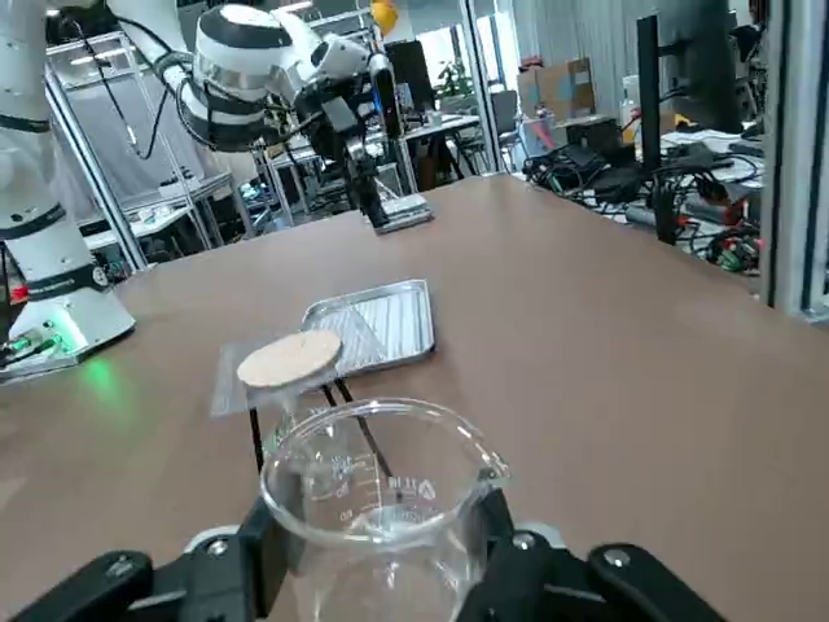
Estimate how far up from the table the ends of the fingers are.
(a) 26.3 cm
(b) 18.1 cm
(b)

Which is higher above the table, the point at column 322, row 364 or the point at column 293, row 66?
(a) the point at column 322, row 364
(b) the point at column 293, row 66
(b)

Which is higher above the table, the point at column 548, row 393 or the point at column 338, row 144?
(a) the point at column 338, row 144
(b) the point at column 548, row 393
(a)

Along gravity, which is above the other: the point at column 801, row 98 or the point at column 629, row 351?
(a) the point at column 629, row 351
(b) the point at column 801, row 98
(b)

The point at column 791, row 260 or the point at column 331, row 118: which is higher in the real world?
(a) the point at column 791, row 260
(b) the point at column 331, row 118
(b)

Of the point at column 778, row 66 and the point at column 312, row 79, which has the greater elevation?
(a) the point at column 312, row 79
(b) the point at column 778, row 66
(a)

